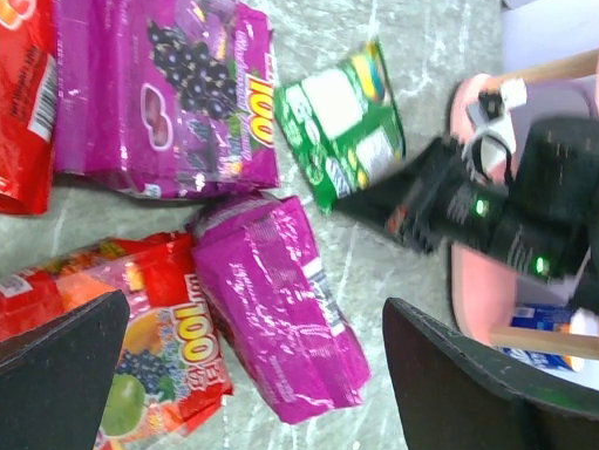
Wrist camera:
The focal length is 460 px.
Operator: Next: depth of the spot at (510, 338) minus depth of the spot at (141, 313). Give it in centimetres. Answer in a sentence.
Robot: Relative to the spot at (141, 313), the spot at (510, 338) is further back by 37.9 centimeters.
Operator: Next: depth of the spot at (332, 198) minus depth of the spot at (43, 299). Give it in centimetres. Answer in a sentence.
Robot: Relative to the spot at (43, 299), the spot at (332, 198) is further back by 23.7 centimeters.
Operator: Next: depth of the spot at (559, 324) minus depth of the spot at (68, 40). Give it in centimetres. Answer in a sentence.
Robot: Relative to the spot at (68, 40), the spot at (559, 324) is further back by 45.1 centimeters.
